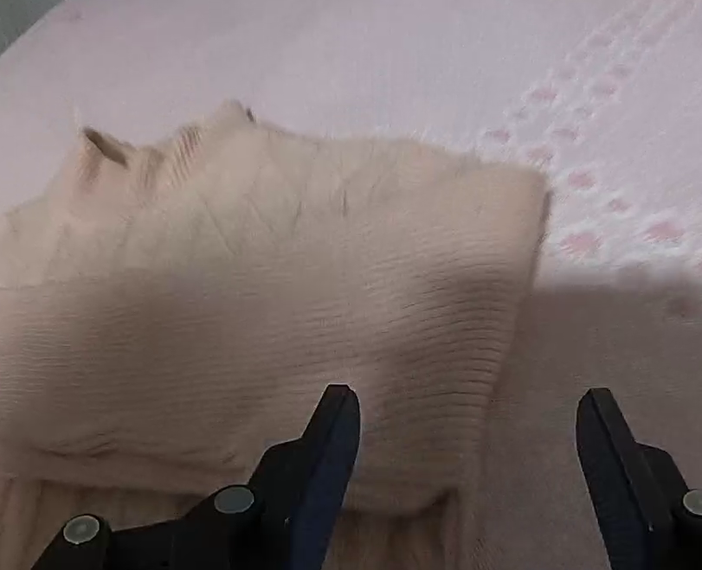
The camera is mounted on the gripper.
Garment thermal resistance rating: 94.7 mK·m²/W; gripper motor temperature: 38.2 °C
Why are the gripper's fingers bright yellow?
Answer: They aren't yellow; the gripper's fingers are black.
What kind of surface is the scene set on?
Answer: It is a pale pinkish cloth with a pattern of small pink and white spots.
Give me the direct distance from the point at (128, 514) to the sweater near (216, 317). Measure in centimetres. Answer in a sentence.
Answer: Between the point at (128, 514) and the sweater near (216, 317), the distance is 8 centimetres.
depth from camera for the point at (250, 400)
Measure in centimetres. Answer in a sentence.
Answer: From the viewpoint of this photo, the point at (250, 400) is 17 centimetres away.
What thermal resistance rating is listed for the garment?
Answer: 94.7 mK·m²/W
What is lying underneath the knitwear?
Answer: A pale patterned cloth
